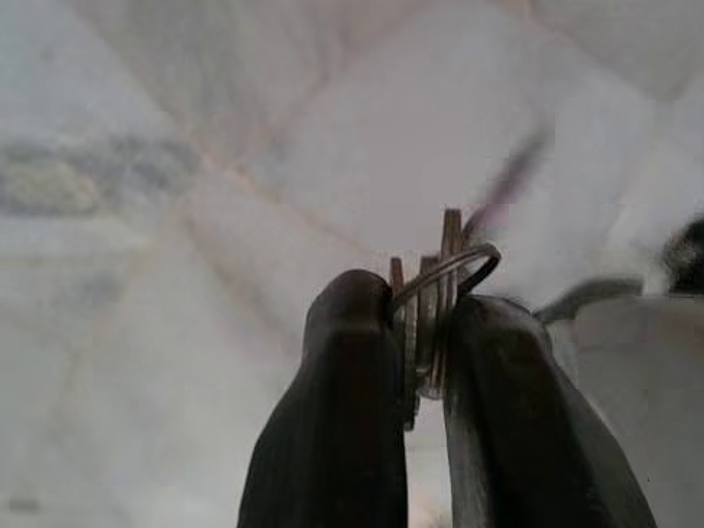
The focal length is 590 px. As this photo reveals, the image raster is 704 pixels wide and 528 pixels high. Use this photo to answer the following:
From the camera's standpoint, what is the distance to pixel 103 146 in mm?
635

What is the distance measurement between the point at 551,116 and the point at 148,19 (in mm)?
434

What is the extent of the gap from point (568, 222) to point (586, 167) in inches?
2.37

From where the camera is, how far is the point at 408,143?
0.618 metres

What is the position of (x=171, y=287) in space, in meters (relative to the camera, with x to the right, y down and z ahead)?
(-0.194, 0.025, 0.641)

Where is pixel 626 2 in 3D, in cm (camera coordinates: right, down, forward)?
(28.6, -27.2, 60.2)

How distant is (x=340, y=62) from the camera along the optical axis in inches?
24.26

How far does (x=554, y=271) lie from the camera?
0.618m

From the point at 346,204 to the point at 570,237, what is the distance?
0.787ft

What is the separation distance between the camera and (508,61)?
610mm

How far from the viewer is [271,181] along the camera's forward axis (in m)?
0.627

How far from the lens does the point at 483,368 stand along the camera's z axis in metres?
0.072

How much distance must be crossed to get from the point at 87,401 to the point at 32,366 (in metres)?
0.071

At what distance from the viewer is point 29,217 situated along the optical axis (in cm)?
64.5

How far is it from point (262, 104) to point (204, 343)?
0.860 feet

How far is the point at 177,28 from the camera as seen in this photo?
2.045 feet

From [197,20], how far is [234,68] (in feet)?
0.206

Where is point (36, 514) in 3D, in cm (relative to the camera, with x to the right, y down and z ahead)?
(-35.5, 28.3, 67.0)
